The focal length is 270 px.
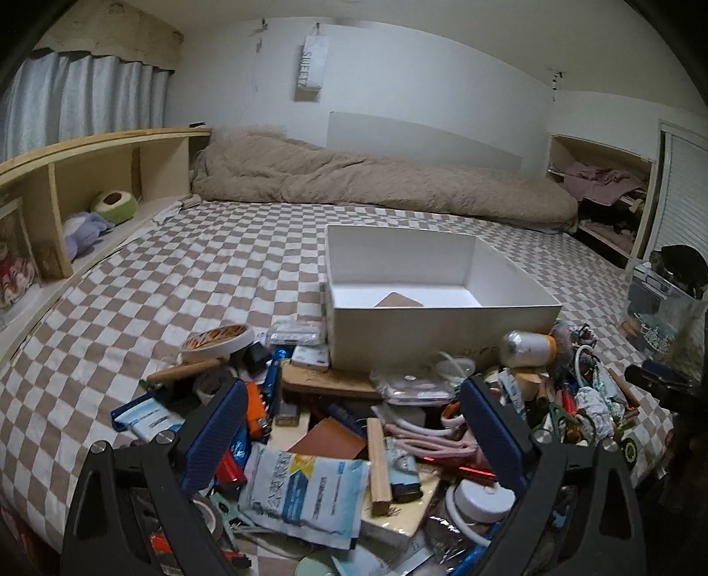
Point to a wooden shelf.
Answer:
(89, 177)

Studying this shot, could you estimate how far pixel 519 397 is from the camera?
213mm

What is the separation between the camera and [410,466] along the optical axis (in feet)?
0.56

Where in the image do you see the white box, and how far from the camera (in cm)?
(442,336), 26.9 cm

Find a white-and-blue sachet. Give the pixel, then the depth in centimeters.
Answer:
[305, 496], 14.8 centimeters

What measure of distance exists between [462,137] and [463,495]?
5.022ft

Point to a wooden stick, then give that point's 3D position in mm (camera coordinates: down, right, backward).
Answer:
[380,465], at (112, 20, -165)

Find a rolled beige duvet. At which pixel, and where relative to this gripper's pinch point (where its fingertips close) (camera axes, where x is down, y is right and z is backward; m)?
(376, 186), offset (-0.501, 0.102, -0.882)

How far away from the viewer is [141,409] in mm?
170

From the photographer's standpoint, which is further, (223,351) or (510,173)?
(510,173)

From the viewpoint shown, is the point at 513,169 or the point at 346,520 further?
the point at 513,169

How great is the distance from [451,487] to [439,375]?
0.401 feet

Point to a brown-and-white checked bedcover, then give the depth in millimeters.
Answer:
(176, 275), 445 millimeters

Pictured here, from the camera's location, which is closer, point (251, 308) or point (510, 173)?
point (251, 308)

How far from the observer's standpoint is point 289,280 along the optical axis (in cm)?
50.4

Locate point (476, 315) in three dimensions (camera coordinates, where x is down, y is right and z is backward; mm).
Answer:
(12, 130, -262)

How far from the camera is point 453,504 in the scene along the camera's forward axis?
0.15m

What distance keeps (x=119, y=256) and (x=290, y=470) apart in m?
0.62

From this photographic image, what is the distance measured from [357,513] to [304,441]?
0.255 feet

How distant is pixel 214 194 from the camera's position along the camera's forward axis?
2.877 ft

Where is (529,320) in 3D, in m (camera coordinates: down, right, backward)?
(0.020, 0.216, -0.279)

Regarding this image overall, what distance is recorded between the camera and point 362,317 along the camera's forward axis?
0.25 m

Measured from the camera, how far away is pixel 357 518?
0.14m
